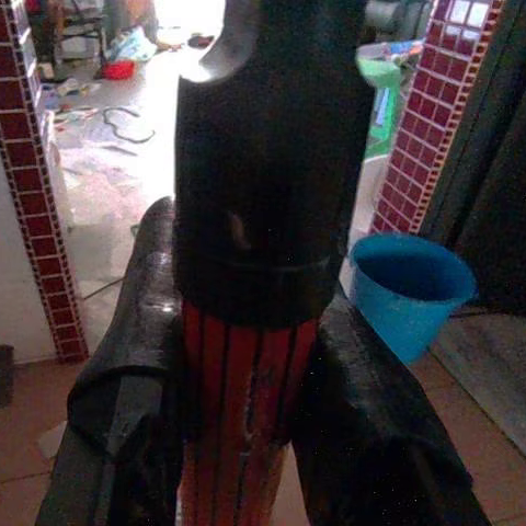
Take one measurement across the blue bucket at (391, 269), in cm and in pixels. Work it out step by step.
Actual size: about 26.1 cm
Endpoints: (361, 240), (443, 321)
Size in the image = sqrt((443 - 361)^2 + (321 - 240)^2) = 115 px
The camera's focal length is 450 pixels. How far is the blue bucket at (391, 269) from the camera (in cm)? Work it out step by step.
Distance = focal length * actual size / size in the image = 450 * 26.1 / 115 = 102.1 cm
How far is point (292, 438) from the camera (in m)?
0.079
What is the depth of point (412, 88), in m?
1.081
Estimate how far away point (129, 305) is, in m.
0.069
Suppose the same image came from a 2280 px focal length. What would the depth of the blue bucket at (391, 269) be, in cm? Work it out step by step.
Distance = focal length * actual size / size in the image = 2280 * 26.1 / 115 = 517.5 cm
